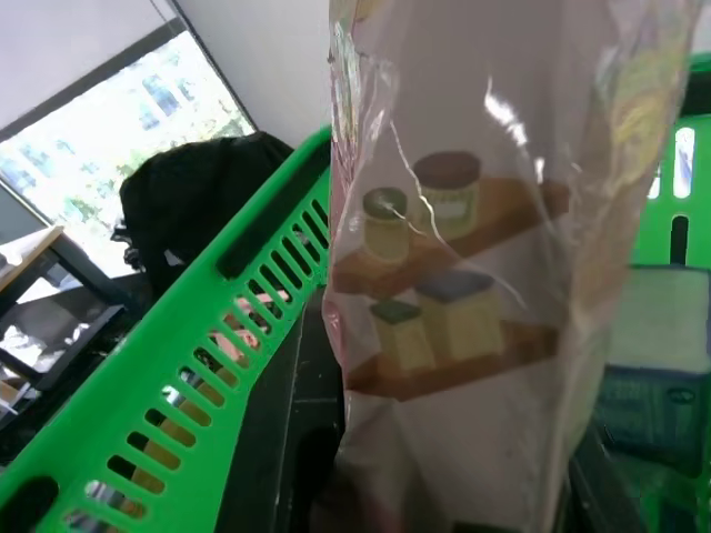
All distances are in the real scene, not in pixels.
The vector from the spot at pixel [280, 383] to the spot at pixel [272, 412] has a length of 0.5 centimeters.
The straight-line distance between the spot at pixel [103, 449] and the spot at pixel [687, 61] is 22.9 centimeters.
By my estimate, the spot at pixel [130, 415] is 20.0 centimeters from the camera.
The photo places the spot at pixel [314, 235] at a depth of 31.7 centimeters.
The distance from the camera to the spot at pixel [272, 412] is 6.4 centimeters.
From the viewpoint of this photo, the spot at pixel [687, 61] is 6.1 centimeters away.
